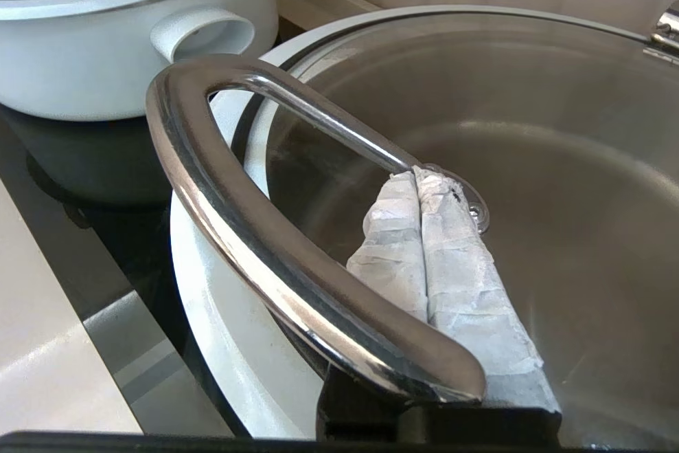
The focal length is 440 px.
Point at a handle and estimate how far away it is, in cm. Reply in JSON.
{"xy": [201, 31], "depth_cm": 37.2}
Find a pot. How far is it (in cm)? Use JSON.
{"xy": [64, 32], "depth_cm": 34.6}
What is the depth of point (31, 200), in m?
0.350
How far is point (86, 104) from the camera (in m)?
0.397
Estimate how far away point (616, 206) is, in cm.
28.8
